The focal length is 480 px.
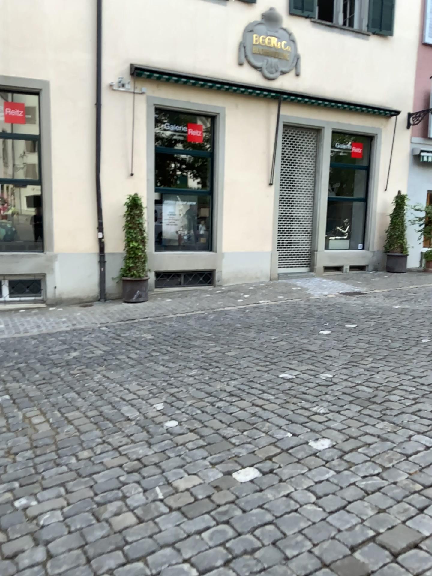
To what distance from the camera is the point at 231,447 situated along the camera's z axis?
9.95 ft

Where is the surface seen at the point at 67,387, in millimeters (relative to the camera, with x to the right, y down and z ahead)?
(-1421, 958, 4527)

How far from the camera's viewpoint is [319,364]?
475 centimetres

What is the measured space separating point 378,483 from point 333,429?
706 mm

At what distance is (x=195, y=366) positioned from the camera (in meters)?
4.96

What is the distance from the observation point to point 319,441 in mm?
3043

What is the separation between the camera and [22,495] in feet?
8.59

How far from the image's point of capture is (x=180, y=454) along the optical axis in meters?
2.99

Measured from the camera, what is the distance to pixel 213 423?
136 inches

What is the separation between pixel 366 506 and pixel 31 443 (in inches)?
88.5

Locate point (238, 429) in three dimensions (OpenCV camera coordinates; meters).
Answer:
(0.15, 1.00, 3.31)

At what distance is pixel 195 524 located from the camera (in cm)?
226

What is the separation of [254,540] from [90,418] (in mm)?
1965

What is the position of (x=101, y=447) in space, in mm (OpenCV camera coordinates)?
(-770, 1075, 3170)

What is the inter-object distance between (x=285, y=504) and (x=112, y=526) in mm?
852

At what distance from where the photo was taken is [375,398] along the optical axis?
3.75 meters
